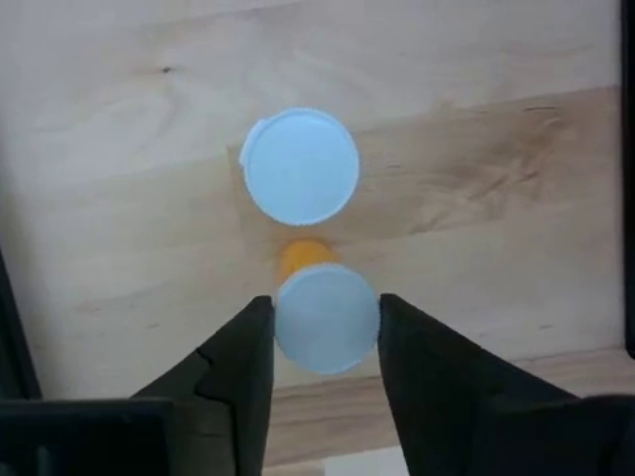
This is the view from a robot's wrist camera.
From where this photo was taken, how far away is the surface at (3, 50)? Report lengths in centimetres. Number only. 13.6
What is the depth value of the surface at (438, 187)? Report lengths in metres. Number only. 0.163
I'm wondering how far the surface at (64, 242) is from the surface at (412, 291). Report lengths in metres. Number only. 0.131
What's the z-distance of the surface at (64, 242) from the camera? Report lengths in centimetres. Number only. 14.8
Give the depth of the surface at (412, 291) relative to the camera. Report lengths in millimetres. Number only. 167
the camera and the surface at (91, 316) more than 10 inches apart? no
